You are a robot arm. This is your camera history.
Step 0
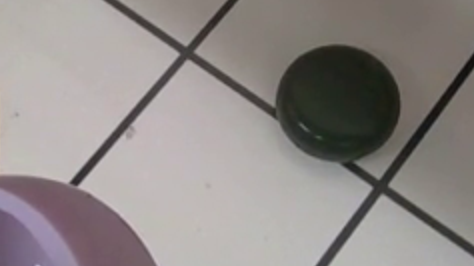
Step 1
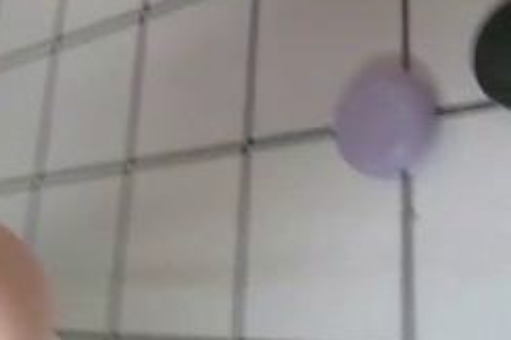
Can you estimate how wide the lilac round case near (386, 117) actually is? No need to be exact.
Roughly 5 cm
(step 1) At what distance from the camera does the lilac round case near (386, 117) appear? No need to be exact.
Roughly 36 cm
